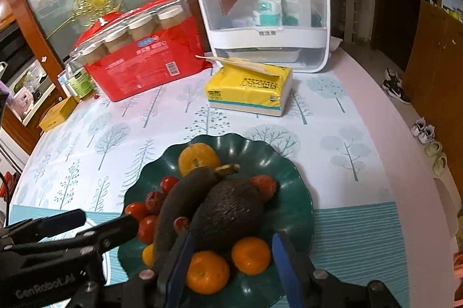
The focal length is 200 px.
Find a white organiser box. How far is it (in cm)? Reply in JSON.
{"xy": [264, 13], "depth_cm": 27.6}
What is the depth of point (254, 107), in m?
0.308
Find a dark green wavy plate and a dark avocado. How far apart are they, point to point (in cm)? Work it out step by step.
Dark green wavy plate: pixel (300, 210), depth ~ 20.4 cm
Dark avocado: pixel (227, 213), depth ~ 18.0 cm
Gap across the image ~ 7.6 cm
Depth gap = 20.4 - 18.0 = 2.4 cm
Total distance = sqrt(gap across the image**2 + depth gap**2) = sqrt(7.6**2 + 2.4**2) = 8.0 cm
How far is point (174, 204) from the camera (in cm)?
18.9
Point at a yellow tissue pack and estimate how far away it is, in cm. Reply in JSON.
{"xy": [247, 88], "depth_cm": 28.6}
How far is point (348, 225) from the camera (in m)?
0.206
